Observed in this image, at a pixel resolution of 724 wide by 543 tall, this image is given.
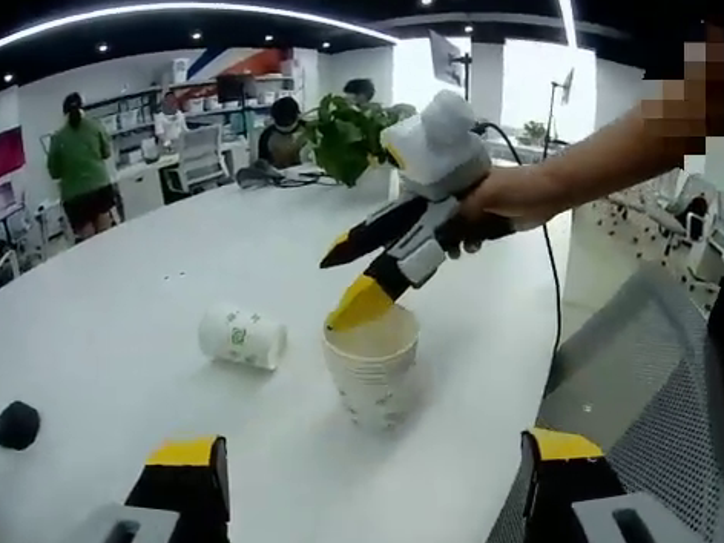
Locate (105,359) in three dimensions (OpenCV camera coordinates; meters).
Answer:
(-0.365, 0.119, 0.339)

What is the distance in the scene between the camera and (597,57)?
3384mm

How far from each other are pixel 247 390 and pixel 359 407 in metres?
0.137

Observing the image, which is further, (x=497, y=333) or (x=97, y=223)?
(x=97, y=223)

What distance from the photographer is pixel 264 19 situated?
13.387ft

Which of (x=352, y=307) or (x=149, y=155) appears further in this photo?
(x=149, y=155)

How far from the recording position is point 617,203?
2.931 m

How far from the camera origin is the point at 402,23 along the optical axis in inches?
177.78

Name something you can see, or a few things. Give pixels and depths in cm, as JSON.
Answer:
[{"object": "white table", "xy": [148, 302], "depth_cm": 46.5}]

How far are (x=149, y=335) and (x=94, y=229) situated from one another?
2.176 m

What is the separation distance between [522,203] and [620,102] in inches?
229.29

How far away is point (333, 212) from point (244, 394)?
1.955 feet

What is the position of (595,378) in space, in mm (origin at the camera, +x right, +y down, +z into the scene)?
(259, 116, 277)

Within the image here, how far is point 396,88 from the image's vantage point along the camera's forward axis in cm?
556.7

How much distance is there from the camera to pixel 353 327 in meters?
0.236

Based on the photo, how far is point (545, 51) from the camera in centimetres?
390.2

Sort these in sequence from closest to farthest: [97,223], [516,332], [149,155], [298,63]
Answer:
[516,332], [97,223], [149,155], [298,63]

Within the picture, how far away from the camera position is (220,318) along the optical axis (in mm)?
328
